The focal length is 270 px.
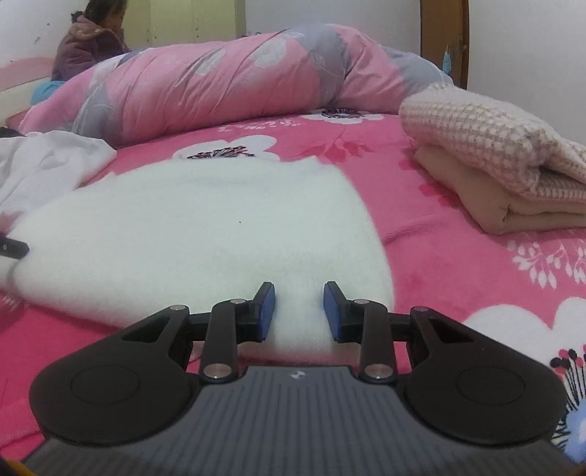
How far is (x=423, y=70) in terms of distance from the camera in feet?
2.250

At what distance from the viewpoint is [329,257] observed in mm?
157

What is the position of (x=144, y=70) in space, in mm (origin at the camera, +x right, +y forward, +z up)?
(-394, 539, 404)

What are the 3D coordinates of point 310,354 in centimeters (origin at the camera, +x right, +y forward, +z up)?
(0.6, 11.7, -5.8)

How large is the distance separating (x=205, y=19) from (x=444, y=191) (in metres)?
2.210

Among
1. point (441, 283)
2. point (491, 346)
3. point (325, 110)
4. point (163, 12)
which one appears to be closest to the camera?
point (491, 346)

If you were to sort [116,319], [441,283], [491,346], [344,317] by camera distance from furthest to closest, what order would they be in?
1. [441,283]
2. [116,319]
3. [344,317]
4. [491,346]

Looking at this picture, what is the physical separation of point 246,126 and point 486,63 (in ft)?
5.268

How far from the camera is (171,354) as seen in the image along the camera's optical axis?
0.209 ft

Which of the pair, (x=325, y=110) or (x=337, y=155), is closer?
(x=337, y=155)

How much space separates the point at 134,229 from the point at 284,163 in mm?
200

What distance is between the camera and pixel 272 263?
0.154m

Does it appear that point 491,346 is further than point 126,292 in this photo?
No

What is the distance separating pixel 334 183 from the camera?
0.793 feet

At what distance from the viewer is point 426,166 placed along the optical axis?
37.4 cm

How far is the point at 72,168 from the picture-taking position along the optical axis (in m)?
0.413

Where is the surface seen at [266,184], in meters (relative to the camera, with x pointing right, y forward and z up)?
(-0.030, 0.254, 0.040)

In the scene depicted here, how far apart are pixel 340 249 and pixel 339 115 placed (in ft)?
2.083

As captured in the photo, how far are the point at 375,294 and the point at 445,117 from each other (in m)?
0.250

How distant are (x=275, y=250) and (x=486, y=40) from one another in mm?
1892

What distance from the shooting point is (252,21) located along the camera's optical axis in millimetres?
1929

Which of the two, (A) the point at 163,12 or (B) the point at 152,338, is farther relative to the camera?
(A) the point at 163,12

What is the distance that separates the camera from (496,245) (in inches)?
8.56
